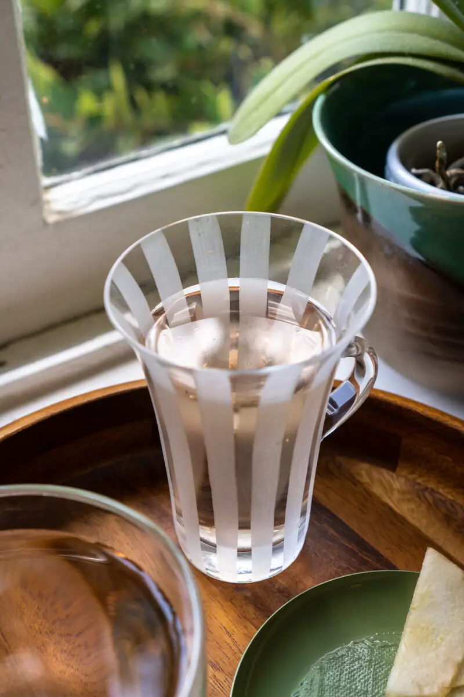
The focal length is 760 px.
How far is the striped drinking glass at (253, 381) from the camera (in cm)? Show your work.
Edge pixels: (239, 212), (239, 583)
Real size ~ 18.0 cm
Apparent size = 583 - 212 = 371 px
Depth = focal length * real size / apparent size = 760 * 18.0 / 371 = 36.9 cm
